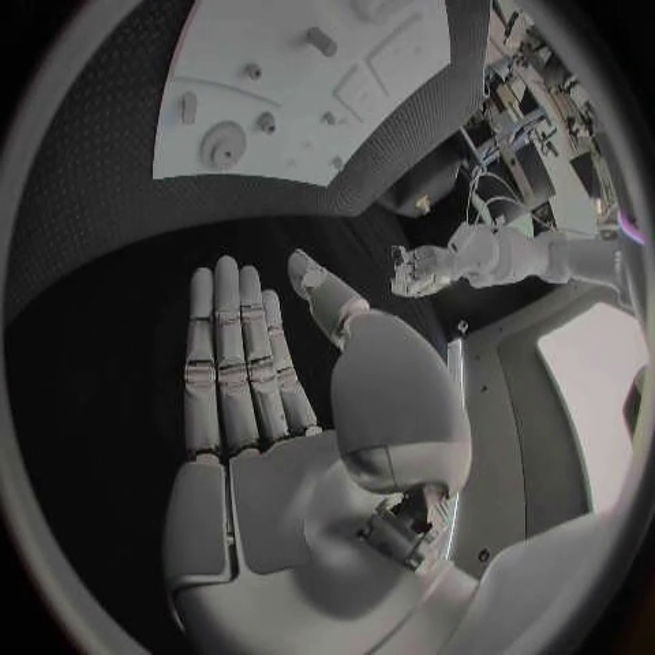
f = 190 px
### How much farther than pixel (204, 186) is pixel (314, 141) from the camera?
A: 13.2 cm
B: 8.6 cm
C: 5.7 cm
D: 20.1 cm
C

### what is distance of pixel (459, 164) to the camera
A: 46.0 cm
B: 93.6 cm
B

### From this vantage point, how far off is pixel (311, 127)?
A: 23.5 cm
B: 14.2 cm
A

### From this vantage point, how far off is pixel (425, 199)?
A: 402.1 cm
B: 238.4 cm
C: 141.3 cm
C

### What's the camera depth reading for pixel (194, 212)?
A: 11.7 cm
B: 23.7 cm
B

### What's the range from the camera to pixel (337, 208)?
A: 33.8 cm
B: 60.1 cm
B

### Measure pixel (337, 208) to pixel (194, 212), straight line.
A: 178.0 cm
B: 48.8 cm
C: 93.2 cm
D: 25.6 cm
B

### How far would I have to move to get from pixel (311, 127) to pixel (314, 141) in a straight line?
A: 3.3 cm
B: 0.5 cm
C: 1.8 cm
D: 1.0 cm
A

